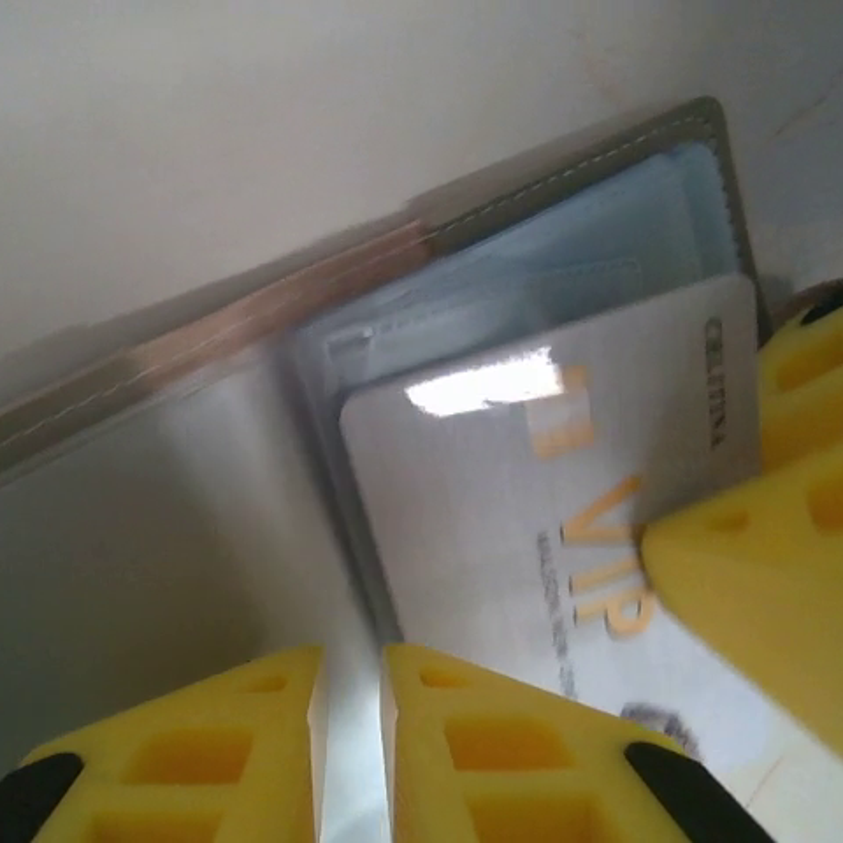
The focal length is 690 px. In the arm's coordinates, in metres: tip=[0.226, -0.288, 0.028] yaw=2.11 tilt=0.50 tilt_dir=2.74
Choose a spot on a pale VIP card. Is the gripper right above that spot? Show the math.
Pale VIP card: pixel (513, 466)
Spot straight below the gripper: (328, 648)
Offset right in the image ~ 0.021 m
Offset up in the image ~ 0.028 m
Image right, in the arm's axes = (cos(yaw), sin(yaw)) = (cos(2.11), sin(2.11)) = (-0.513, 0.858)
Image up, in the arm's axes = (-sin(yaw), cos(yaw)) = (-0.858, -0.513)
Move = offset right * image right + offset up * image up = 0.021 * (-0.513, 0.858) + 0.028 * (-0.858, -0.513) = (-0.035, 0.004) m
New position = tip + move = (0.226, -0.288) + (-0.035, 0.004) = (0.191, -0.284) m
Distance to move = sqrt((-0.035)**2 + 0.004**2) = 0.035 m
Lined up (within 0.02 m)? 0.035 >= 0.02, so no
